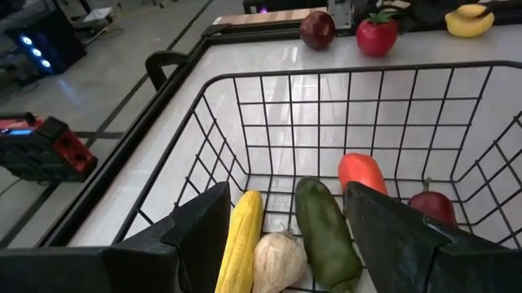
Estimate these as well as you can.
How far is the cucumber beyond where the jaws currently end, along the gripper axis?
The cucumber is 7.3 cm ahead.

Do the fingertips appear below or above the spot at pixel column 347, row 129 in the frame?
The fingertips appear below the spot at pixel column 347, row 129 in the frame.

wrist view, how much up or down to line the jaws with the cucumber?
Estimate: 10.2 cm down.

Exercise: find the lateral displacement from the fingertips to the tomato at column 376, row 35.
My estimate is 18.0 cm right.

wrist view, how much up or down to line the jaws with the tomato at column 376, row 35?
Shift 8.5 cm up to line up.

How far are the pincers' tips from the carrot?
approx 17.8 cm

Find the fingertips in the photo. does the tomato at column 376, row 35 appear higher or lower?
In the photo, the tomato at column 376, row 35 appears higher than the fingertips.

